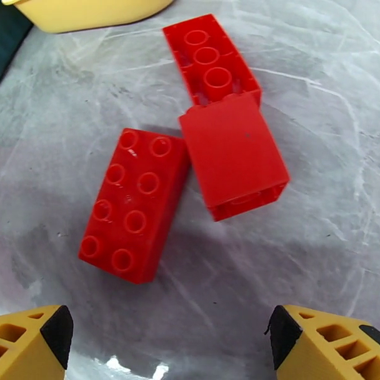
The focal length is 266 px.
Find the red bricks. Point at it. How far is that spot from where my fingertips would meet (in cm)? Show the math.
Where the fingertips would meet: at (173, 322), depth ≈ 9.0 cm
Red bricks: at (134, 203), depth ≈ 10.9 cm
Ahead = object depth - fingertip depth = 10.9 - 9.0 = 1.9 cm
Right of the fingertips ≈ -1.6 cm
Down from the fingertips ≈ -4.4 cm
Distance = √(ahead² + right² + down²) = √(1.9² + (-1.6)² + (-4.4)²) = 5.1 cm
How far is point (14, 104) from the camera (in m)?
0.179
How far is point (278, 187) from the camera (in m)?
0.091
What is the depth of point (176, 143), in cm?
11.1
